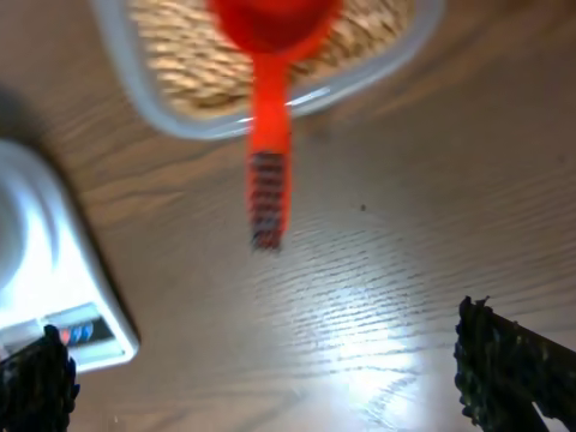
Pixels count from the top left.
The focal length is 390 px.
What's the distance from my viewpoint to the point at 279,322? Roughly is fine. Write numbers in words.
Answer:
Twelve inches.
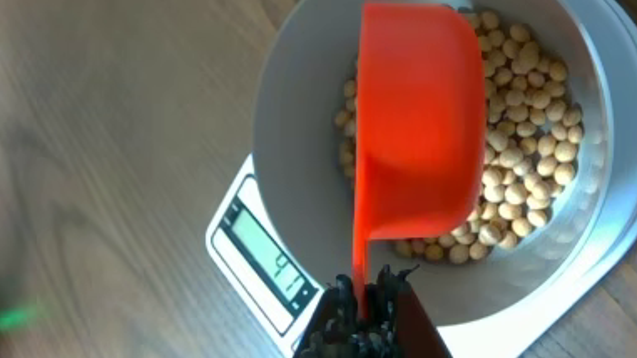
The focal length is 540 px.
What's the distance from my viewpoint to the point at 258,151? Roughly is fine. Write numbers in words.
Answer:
Eight inches.
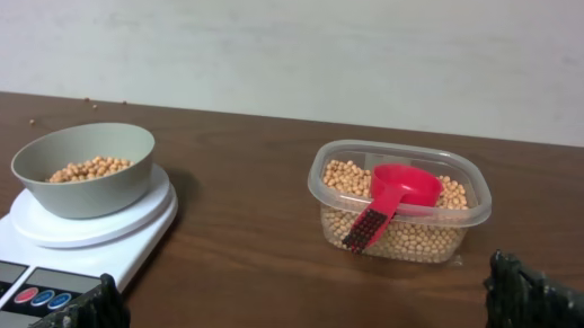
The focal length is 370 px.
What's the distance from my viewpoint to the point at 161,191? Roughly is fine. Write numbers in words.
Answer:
Fourteen inches.
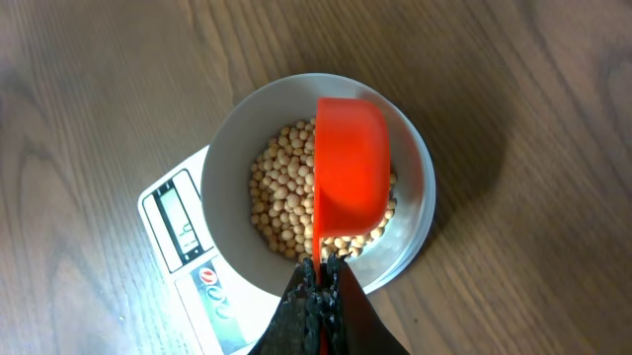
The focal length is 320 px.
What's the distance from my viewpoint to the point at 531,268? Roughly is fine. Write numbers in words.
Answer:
Eight inches.
